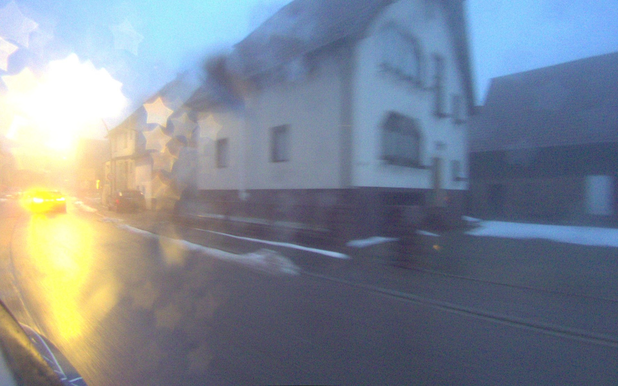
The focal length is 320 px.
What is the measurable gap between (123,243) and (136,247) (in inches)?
22.3

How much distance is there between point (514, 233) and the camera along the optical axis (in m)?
11.3

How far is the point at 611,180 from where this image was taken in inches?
562

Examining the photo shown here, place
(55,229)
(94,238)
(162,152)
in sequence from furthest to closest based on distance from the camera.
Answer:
(162,152) → (55,229) → (94,238)

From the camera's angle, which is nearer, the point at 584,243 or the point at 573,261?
the point at 573,261

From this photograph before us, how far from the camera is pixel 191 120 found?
2042 millimetres

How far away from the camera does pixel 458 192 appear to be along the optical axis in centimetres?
1466

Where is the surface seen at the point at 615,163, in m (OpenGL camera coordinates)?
(13.72, 1.22, -14.15)

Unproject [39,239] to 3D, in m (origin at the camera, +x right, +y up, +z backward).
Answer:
(-8.85, -1.56, -10.74)

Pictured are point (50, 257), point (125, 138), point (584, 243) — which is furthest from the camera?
point (125, 138)

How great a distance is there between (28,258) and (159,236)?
3.63 meters

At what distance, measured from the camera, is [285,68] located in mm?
1186

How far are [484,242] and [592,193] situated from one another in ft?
31.2

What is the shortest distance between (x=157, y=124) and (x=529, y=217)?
2655cm

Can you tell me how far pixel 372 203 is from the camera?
9537mm

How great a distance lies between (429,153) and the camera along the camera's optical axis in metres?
12.4

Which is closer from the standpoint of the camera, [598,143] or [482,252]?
[482,252]

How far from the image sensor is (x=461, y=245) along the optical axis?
9.05 metres

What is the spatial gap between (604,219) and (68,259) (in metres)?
20.2

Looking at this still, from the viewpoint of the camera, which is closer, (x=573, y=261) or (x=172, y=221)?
(x=573, y=261)

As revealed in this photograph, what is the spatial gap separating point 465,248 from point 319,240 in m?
4.03

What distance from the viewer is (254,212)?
1237cm

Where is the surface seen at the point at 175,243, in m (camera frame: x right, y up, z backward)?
(-3.90, -1.51, -9.74)
